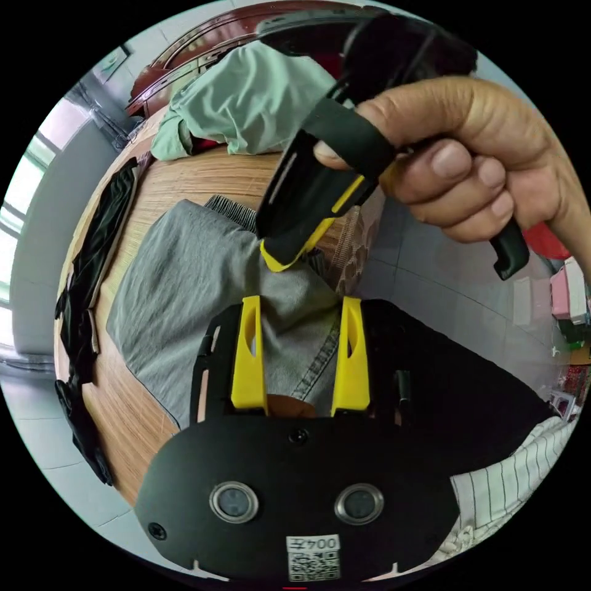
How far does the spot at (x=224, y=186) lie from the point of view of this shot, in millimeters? 305 mm.
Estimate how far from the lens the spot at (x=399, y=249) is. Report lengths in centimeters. 91.1 cm.
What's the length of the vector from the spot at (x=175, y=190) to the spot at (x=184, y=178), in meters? 0.044 m.
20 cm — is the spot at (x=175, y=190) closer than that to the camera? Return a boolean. False
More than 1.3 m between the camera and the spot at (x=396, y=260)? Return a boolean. False
